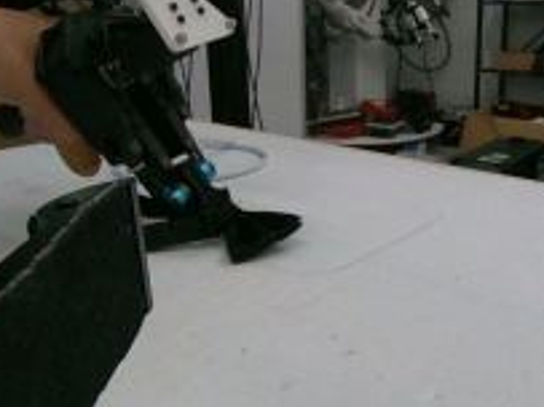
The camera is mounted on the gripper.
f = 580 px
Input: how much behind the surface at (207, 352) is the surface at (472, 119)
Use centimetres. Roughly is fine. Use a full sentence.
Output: The depth of the surface at (472, 119) minus the depth of the surface at (207, 352) comes out to 238 cm.
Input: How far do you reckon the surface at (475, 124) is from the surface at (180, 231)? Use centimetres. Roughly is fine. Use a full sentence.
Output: Between the surface at (475, 124) and the surface at (180, 231), the distance is 251 cm.
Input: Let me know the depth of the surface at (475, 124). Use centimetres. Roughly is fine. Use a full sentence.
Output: The surface at (475, 124) sits 262 cm from the camera.
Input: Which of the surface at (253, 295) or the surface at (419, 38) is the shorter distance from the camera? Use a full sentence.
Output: Looking at the surface at (253, 295) and the surface at (419, 38), what sits nearer the lens is the surface at (253, 295).
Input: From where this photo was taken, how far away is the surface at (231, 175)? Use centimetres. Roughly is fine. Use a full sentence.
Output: The distance from the camera to the surface at (231, 175) is 51 cm.
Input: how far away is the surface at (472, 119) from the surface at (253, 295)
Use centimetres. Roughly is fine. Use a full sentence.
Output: distance from the surface at (253, 295) to the surface at (472, 119) is roughly 256 cm
